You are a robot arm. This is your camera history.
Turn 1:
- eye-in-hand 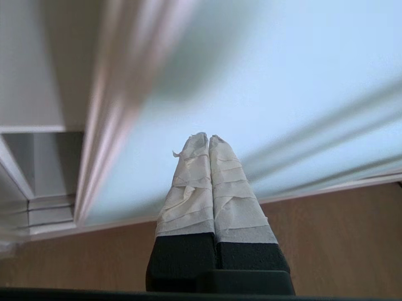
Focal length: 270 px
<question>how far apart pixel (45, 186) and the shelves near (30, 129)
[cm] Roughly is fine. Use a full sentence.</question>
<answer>The estimated distance from the shelves near (30, 129) to pixel (45, 186) is 44 cm.</answer>
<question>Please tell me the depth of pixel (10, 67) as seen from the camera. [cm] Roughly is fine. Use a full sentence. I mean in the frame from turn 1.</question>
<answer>In camera coordinates, pixel (10, 67) has a depth of 37 cm.</answer>
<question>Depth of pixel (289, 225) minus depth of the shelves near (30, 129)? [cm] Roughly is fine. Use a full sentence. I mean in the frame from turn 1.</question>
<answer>Along the optical axis, pixel (289, 225) is offset behind the shelves near (30, 129) by 80 cm.</answer>
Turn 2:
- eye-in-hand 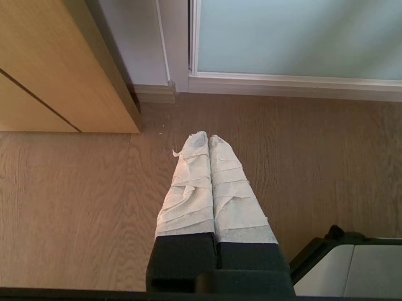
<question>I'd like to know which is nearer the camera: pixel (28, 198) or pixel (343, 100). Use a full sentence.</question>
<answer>Of the two, pixel (28, 198) and pixel (343, 100), the one nearest the camera is pixel (28, 198).</answer>
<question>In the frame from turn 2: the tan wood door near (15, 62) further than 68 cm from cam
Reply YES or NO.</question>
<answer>NO</answer>
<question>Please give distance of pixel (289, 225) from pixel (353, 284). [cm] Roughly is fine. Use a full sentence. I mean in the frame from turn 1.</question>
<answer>The direct distance between pixel (289, 225) and pixel (353, 284) works out to 39 cm.</answer>
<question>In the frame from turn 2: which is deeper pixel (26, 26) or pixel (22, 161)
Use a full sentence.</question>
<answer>For pixel (26, 26) versus pixel (22, 161), the deeper object is pixel (22, 161).</answer>
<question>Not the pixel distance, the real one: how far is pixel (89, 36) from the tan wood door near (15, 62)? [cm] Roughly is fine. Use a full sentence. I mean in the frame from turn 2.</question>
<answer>From pixel (89, 36) to the tan wood door near (15, 62) it is 13 cm.</answer>
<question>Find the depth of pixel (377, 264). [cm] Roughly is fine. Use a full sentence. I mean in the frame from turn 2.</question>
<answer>Pixel (377, 264) lies at roughly 44 cm from the camera.</answer>
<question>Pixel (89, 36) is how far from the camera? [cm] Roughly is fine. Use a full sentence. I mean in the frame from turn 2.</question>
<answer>The distance between the lens and pixel (89, 36) is 34 cm.</answer>
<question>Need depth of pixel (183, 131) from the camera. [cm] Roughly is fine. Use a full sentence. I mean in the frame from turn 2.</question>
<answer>Relative to the camera, pixel (183, 131) sits at a depth of 74 cm.</answer>
